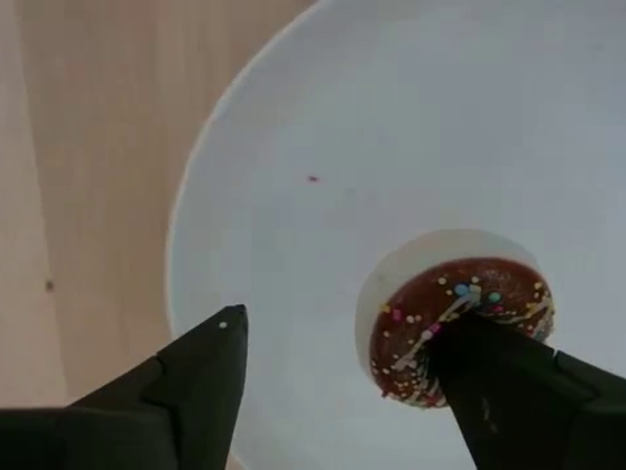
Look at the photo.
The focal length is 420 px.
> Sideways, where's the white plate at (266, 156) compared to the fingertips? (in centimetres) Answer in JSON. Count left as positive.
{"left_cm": 2.0}
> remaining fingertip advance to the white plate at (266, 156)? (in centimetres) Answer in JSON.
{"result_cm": 3.8}
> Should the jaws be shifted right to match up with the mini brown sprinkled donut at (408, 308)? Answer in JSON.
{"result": true}
